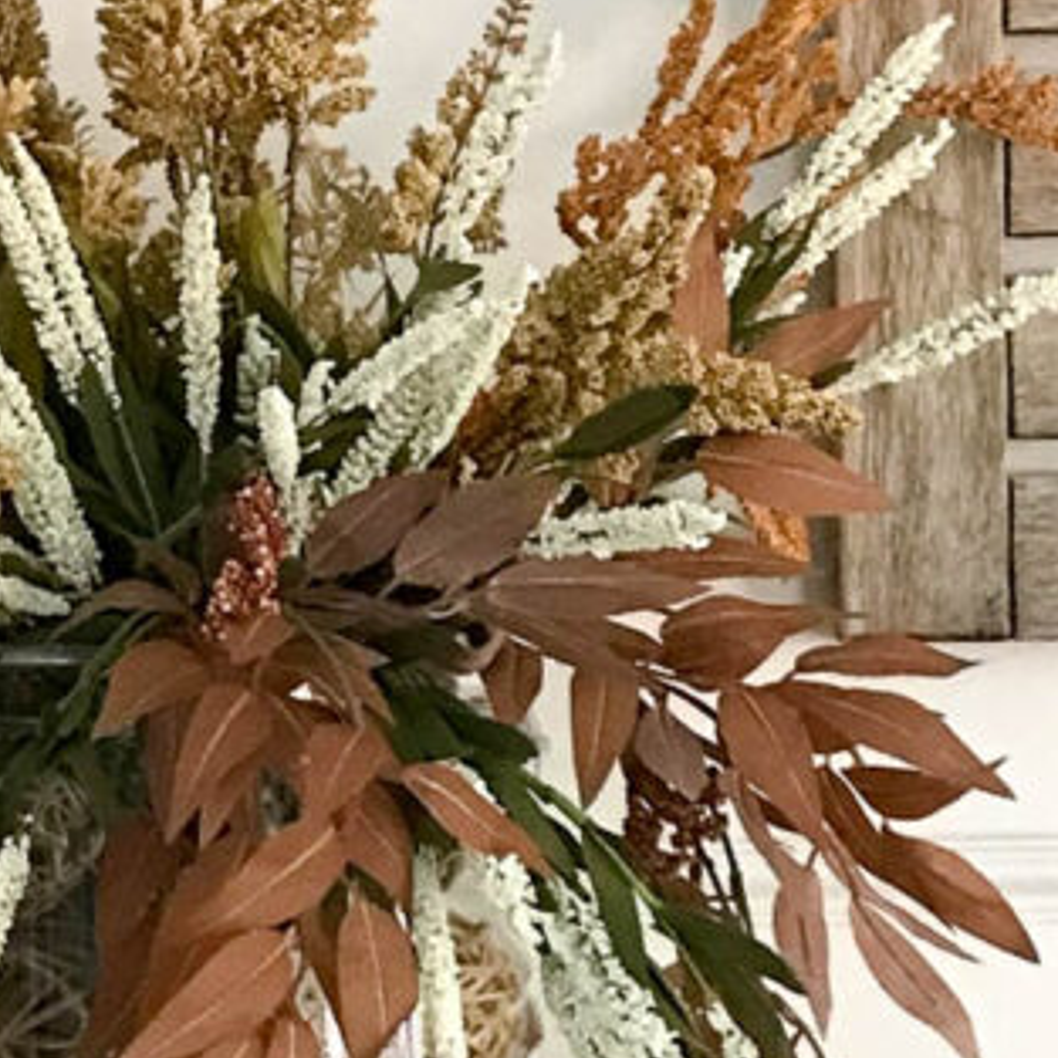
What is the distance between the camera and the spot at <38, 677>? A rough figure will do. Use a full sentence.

Measured from the camera, the spot at <38, 677> is 142 centimeters away.

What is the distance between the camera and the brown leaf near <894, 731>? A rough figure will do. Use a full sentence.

Measured from the camera, the brown leaf near <894, 731> is 137 centimeters away.

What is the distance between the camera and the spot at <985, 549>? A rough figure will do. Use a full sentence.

Measured from the camera, the spot at <985, 549> is 158 centimeters away.

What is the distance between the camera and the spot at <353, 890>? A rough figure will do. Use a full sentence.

Measured from the camera, the spot at <353, 890> is 130 centimeters away.

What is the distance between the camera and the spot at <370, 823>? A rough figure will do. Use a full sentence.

Measured from the camera, the spot at <370, 823> is 130 centimeters away.

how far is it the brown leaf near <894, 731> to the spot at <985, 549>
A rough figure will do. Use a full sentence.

In the real scene, the brown leaf near <894, 731> and the spot at <985, 549> are separated by 23 centimeters, point to point.

